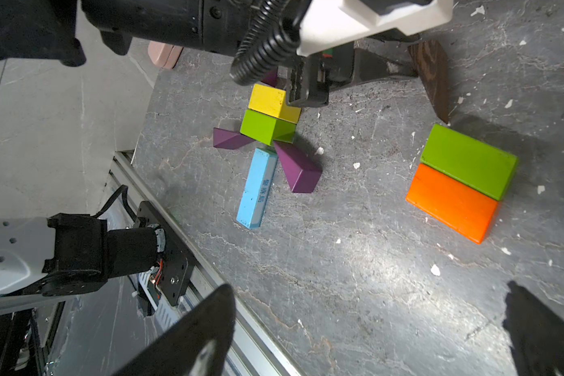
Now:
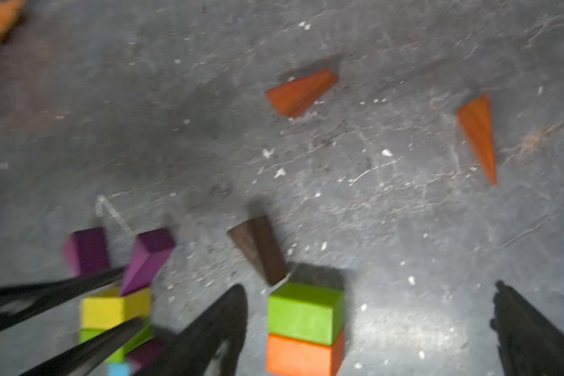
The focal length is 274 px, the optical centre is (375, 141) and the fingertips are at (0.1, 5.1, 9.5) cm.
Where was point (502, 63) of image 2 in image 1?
out of view
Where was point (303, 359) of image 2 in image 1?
[454, 202]
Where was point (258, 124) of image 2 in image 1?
out of view
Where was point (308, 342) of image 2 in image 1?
[468, 187]
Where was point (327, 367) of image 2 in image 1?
[485, 223]
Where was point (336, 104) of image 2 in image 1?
out of view
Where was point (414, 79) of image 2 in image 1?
out of view
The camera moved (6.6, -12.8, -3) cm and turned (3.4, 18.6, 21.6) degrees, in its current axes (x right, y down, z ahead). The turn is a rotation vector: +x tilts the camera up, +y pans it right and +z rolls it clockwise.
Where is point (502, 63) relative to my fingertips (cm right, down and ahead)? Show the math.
In image 1: out of view, so can't triangulate
Estimated depth ≈ 22.9 cm
Right of the camera ≈ 10.7 cm
Down from the camera ≈ -6.1 cm
From the fingertips = (right, down, depth) - fingertips = (10.7, -6.1, 22.9) - (0.1, 5.1, 9.5) = (10.6, -11.2, 13.4) cm
If I closed now, would that point be between the fingertips? no
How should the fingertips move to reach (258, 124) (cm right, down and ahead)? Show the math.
In image 1: out of view, so can't triangulate
Estimated depth ≈ 28.4 cm
Right of the camera ≈ -12.2 cm
Down from the camera ≈ -1.6 cm
From the fingertips = (right, down, depth) - fingertips = (-12.2, -1.6, 28.4) - (0.1, 5.1, 9.5) = (-12.3, -6.7, 18.9) cm
If I closed now, would that point be between the fingertips? no
